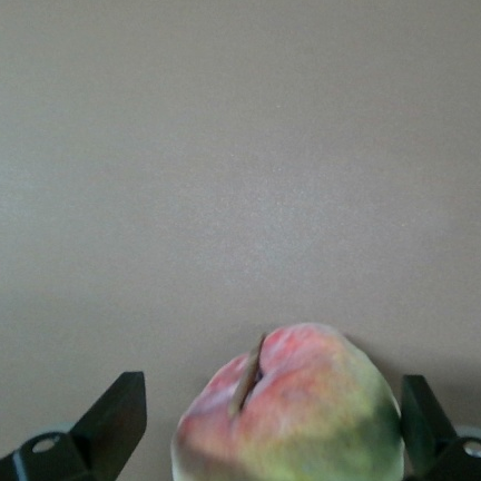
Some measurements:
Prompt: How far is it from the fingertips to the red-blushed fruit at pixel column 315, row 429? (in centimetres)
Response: 4.3

